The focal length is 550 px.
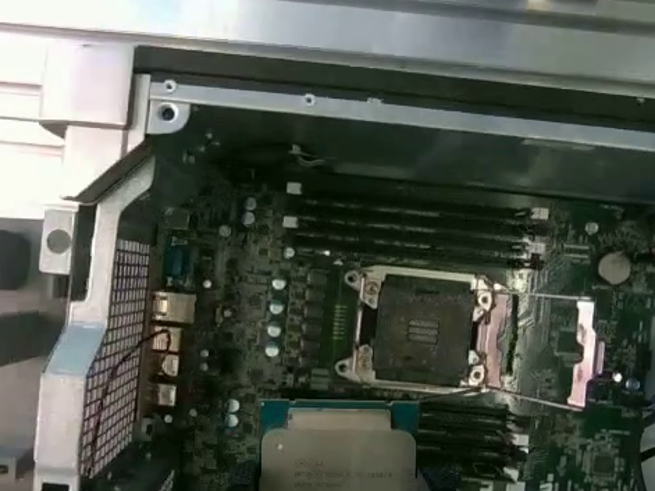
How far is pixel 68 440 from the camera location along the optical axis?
6.73 inches

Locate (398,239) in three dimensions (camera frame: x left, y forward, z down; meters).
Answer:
(-0.045, 0.359, -0.003)

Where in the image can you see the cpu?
(340,488)

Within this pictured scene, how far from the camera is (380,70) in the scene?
8.29 inches

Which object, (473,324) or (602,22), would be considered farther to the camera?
(602,22)

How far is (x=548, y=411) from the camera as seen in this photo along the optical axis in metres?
0.36

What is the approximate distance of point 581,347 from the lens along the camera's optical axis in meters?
0.36

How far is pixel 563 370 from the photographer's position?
358 millimetres

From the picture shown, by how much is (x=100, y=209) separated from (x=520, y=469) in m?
0.30

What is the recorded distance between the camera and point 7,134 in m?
0.37

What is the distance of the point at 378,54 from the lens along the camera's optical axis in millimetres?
386

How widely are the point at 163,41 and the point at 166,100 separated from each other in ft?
0.67

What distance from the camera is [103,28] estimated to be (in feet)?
1.24

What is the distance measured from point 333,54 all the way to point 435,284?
0.17 m

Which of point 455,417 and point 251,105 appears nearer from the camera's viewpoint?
point 251,105

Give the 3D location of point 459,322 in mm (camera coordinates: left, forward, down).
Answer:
(-85, 355, 49)

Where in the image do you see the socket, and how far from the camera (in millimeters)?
(426,328), 355 millimeters

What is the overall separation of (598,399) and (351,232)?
0.635 ft

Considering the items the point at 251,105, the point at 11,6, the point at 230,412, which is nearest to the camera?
the point at 251,105
